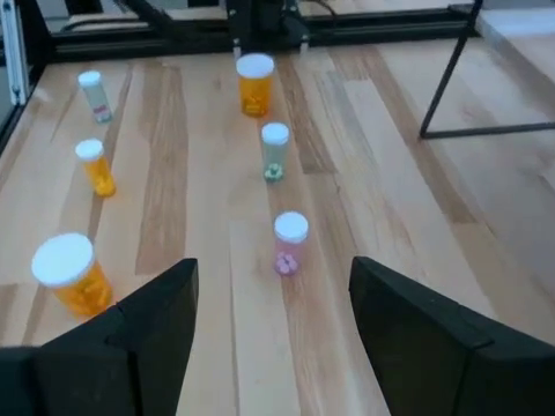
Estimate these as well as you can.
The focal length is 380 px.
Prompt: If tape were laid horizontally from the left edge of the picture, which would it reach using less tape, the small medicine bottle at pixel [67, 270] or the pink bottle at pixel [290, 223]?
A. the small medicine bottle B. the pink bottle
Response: A. the small medicine bottle

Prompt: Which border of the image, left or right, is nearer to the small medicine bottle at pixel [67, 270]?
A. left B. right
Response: A. left

